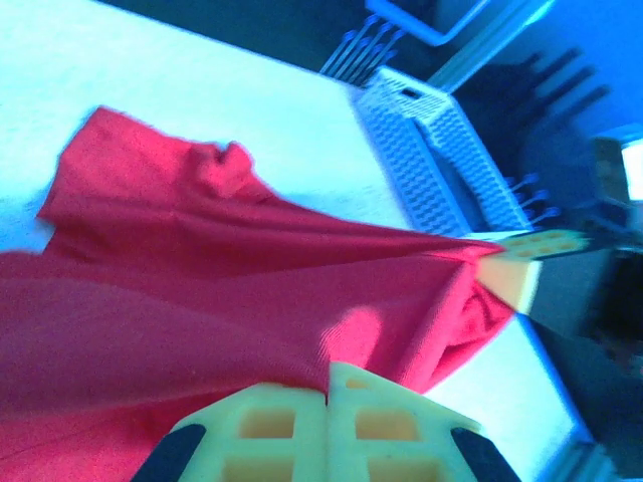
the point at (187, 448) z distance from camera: 58 millimeters.
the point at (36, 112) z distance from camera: 341 millimeters.
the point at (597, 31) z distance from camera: 641 millimeters.
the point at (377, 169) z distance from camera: 656 millimeters.
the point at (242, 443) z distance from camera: 59 millimeters.
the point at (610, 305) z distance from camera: 228 millimeters.
